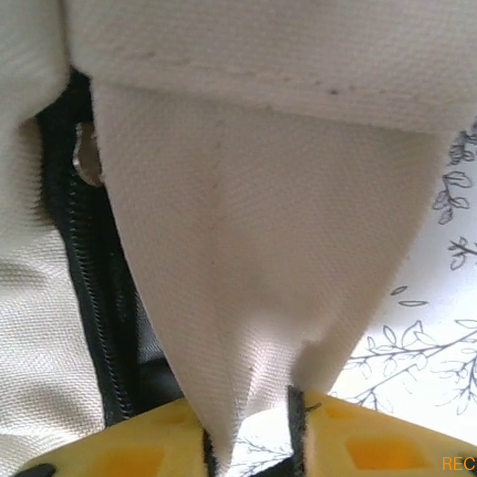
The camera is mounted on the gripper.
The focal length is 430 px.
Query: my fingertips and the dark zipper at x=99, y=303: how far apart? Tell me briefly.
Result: The distance from the fingertips to the dark zipper at x=99, y=303 is 4.1 cm.
